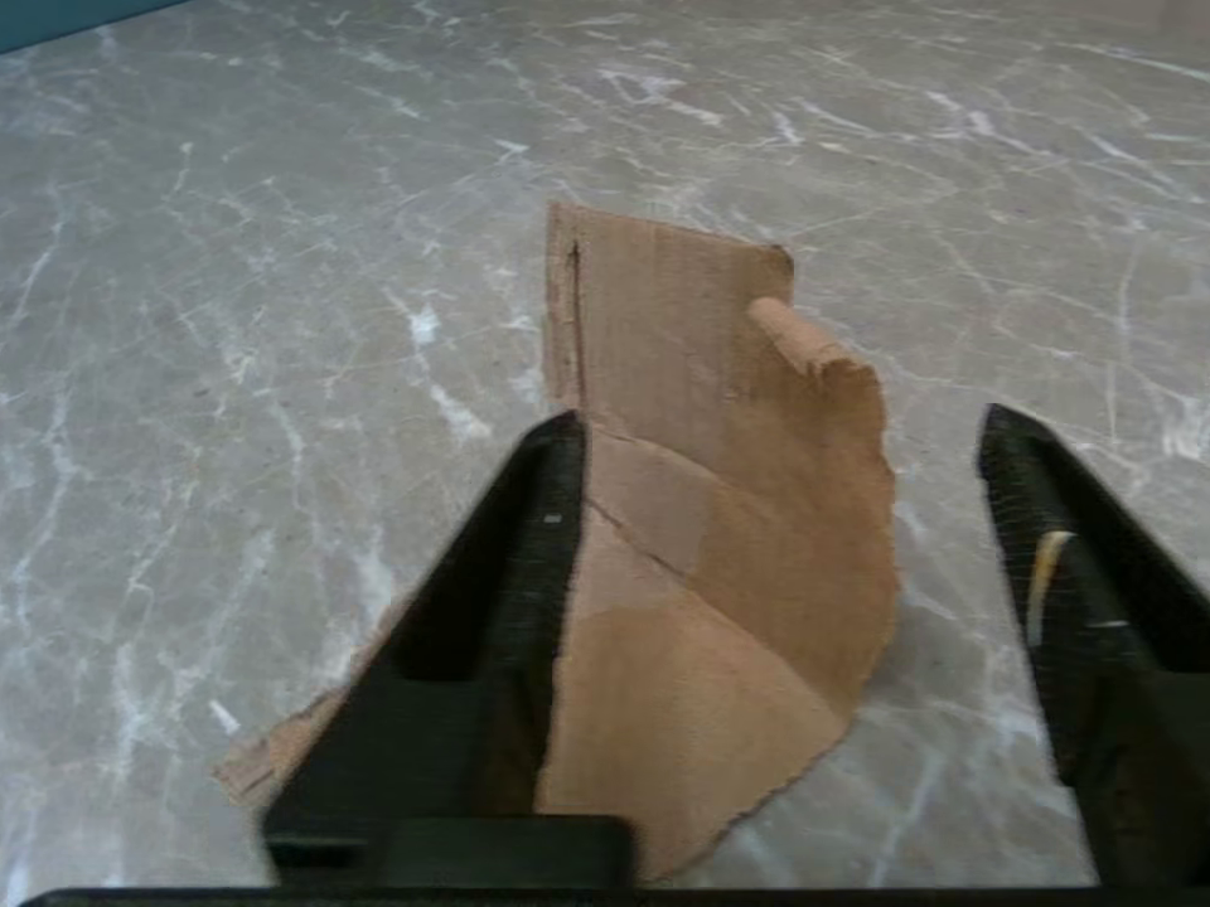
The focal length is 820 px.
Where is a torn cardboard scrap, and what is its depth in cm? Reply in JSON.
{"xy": [727, 631], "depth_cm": 13.3}
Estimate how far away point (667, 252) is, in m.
0.112
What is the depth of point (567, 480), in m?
0.102
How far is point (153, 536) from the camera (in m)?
0.158
